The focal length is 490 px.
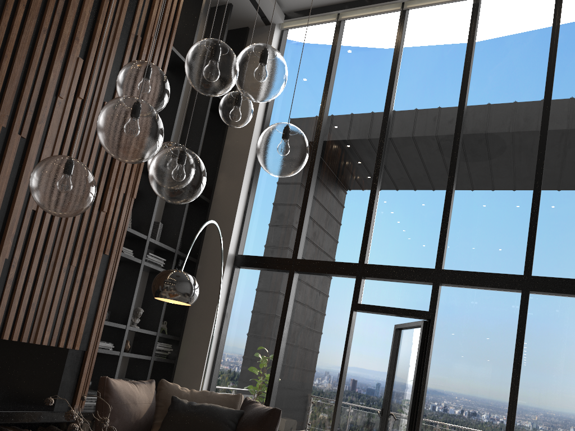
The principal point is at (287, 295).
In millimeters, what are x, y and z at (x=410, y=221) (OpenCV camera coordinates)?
(1392, -841, 5577)

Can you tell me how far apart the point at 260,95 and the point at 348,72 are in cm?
496

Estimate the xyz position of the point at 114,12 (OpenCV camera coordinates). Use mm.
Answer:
(-1635, -2676, 4638)

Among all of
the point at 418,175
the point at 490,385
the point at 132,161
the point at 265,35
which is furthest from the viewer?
the point at 265,35

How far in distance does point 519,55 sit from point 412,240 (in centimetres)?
235

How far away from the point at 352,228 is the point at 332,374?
5.69ft

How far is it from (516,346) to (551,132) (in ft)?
7.54

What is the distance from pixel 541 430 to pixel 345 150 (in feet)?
12.5

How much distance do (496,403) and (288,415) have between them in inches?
88.4

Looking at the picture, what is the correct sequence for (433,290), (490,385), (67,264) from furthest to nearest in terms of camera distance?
(433,290)
(490,385)
(67,264)

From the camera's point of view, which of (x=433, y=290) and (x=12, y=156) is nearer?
(x=12, y=156)

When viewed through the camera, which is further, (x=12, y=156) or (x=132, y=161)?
(x=12, y=156)

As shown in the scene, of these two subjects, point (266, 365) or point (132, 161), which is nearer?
point (132, 161)

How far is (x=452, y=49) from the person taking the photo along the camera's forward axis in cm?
581

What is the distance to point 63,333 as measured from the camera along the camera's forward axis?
4.47m

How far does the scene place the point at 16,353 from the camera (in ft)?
14.5

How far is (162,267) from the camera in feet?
19.7

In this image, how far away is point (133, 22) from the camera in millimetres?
4844

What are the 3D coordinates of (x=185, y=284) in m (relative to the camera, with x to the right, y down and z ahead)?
(-0.67, -0.07, 3.24)

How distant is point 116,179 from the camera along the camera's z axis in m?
4.84

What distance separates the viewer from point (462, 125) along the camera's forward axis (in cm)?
547

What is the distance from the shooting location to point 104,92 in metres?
4.59

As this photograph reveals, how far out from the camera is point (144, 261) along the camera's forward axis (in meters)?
5.51
